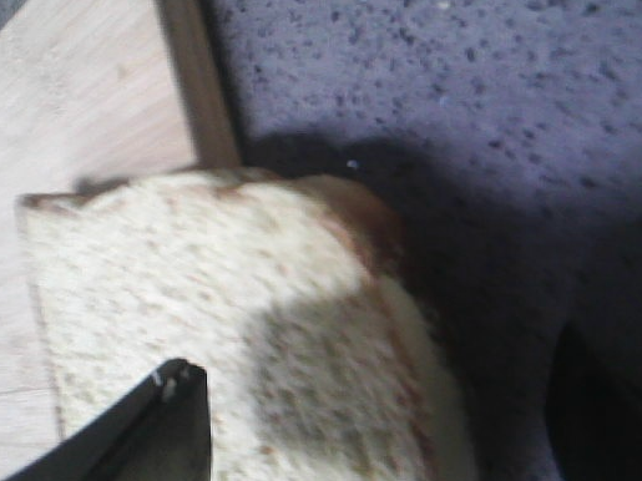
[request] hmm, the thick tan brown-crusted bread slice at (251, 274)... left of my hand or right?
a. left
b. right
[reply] a
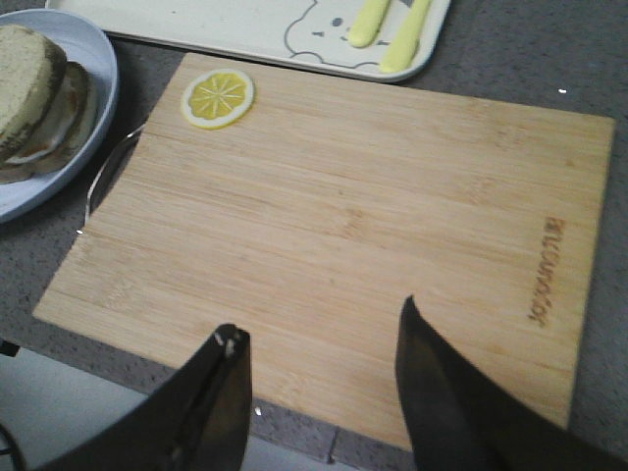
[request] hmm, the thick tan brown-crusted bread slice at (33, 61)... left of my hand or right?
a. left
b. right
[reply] a
